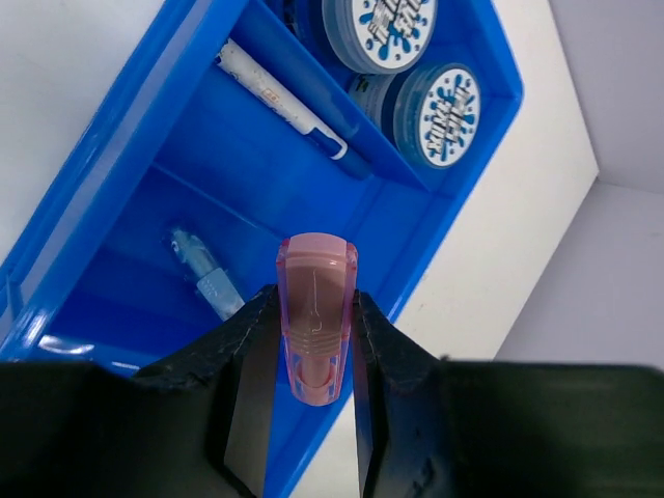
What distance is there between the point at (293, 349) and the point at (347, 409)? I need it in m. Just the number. 0.309
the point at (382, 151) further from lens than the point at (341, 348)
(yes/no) yes
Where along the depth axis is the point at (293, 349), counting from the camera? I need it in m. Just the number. 0.151
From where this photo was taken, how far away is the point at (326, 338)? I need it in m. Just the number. 0.146
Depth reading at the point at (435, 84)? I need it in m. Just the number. 0.233
